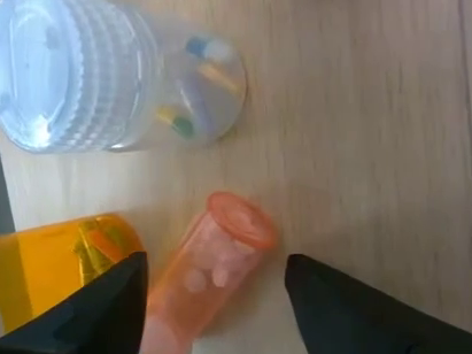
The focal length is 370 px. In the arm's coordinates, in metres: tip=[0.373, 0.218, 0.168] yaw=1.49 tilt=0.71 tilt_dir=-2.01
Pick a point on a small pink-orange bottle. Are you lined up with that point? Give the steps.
Small pink-orange bottle: at (207, 275)
Spot straight below the gripper: (221, 268)
Error right in the image: about -0.002 m
Error up in the image: about -0.002 m
Image right, in the arm's axes = (cos(yaw), sin(yaw)) = (cos(1.49), sin(1.49)) = (0.081, 0.997)
Image up, in the arm's axes = (-sin(yaw), cos(yaw)) = (-0.997, 0.081)
Move = error right * image right + error up * image up = -0.002 * (0.081, 0.997) + (-0.002) * (-0.997, 0.081) = (0.002, -0.002) m
Goal = tip + move = (0.373, 0.218) + (0.002, -0.002) = (0.375, 0.216) m
Distance to move = sqrt(0.002^2 + (-0.002)^2) = 0.003 m
Lined up (within 0.02 m)? 0.003 < 0.02, so yes
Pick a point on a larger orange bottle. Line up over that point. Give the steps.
Larger orange bottle: at (29, 279)
Spot straight below the gripper: (221, 268)
Error right in the image: about -0.047 m
Error up in the image: about -0.005 m
Image right, in the arm's axes = (cos(yaw), sin(yaw)) = (cos(1.49), sin(1.49)) = (0.081, 0.997)
Image up, in the arm's axes = (-sin(yaw), cos(yaw)) = (-0.997, 0.081)
Move = error right * image right + error up * image up = -0.047 * (0.081, 0.997) + (-0.005) * (-0.997, 0.081) = (0.001, -0.047) m
Goal = tip + move = (0.373, 0.218) + (0.001, -0.047) = (0.374, 0.171) m
Distance to move = sqrt(0.001^2 + (-0.047)^2) = 0.047 m
Lined up already (within 0.02 m)? 0.047 >= 0.02, so no
